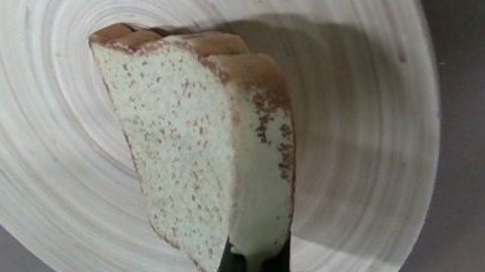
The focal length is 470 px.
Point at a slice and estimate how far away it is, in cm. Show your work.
Pixel: (199, 102)
Opposite edges: (177, 35), (254, 259)
Size in pixels = √((254 - 177)² + (259 - 35)²) = 237 px
Physical size ≈ 7.8 cm
Depth = focal length · physical size / size in pixels = 470 · 7.8 / 237 = 15.5 cm
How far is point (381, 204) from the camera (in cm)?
19.6
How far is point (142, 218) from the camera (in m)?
0.28
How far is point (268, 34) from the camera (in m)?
0.20
